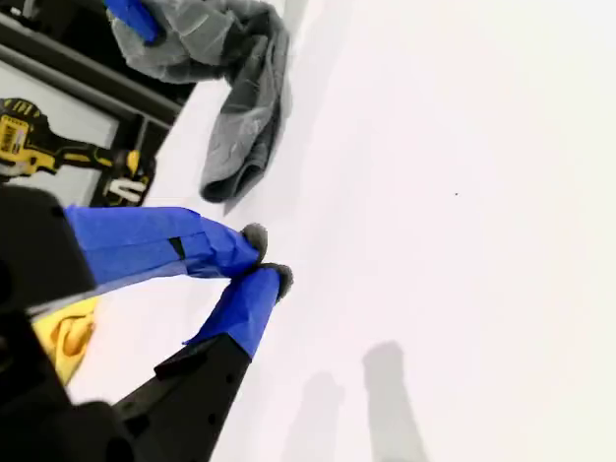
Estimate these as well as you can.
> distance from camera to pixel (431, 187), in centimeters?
18.2 cm, roughly.
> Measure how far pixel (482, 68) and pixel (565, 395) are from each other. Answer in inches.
Approximately 5.0 in.
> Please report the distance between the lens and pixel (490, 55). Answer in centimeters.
It's 18.0 cm away.
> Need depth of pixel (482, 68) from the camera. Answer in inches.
Around 7.2 in.
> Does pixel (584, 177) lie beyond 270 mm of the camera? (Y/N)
N
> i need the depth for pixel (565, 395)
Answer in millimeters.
Somewhere near 118 mm.
